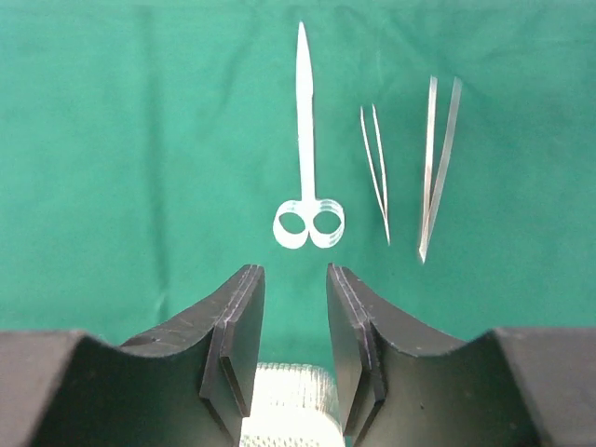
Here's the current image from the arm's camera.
Along the camera's viewing axis, pixel (235,20) is 267 millimeters out.
Ranking pixel (92,310) and pixel (308,18) by depth, the farther comes out as pixel (92,310).
The distance between the camera and the cloth seen at (122,158) comes out to 299 millimeters.
Looking through the camera, pixel (575,216) is about 275 millimeters away.
The distance between the lens and pixel (67,317) is 338 millimeters.
Pixel (290,341) lies at roughly 322 millimeters from the camera.
